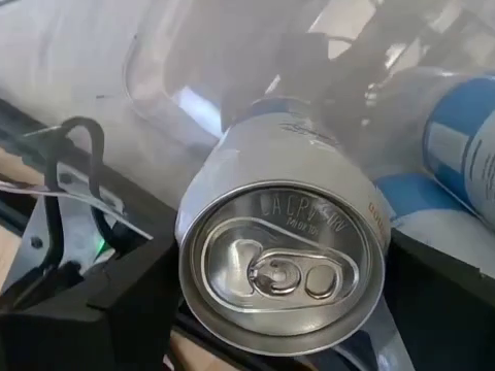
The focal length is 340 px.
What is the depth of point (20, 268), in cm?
25.1
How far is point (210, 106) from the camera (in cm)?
20.7
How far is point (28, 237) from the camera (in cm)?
24.1
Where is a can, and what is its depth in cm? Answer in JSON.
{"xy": [284, 228], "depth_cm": 7.9}
